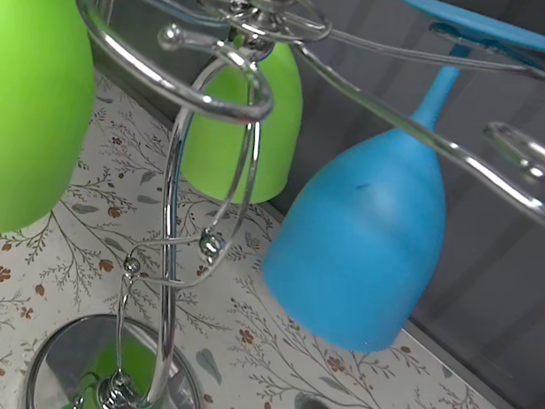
Question: Tell me the distance between the point at (287, 399) and the point at (143, 372). I need it in millimetres. Roughly is fine. Use a full sentence.
Answer: The estimated distance from the point at (143, 372) to the point at (287, 399) is 142 millimeters.

Question: Tell me the distance between the camera and the point at (431, 219). I need it in millimetres. Roughly is fine. Use a full sentence.
Answer: The z-distance from the camera to the point at (431, 219) is 295 millimeters.

Question: Any idea how far the point at (57, 400) is from the point at (429, 271)? I need it in millimetres. Roughly is fine. Use a full sentence.
Answer: In the real scene, the point at (57, 400) and the point at (429, 271) are separated by 265 millimeters, point to point.

Question: Tell me: the point at (231, 293) or the point at (429, 271), which is nearer the camera? Use a full sentence.
Answer: Comparing how far the point at (231, 293) and the point at (429, 271) are from the camera, the nearer is the point at (429, 271).

Question: Compare the depth of the point at (287, 399) and the point at (143, 372); which is closer to the camera? Use a full sentence.
Answer: In this photo, of the point at (287, 399) and the point at (143, 372), the one closer to the camera is the point at (143, 372).

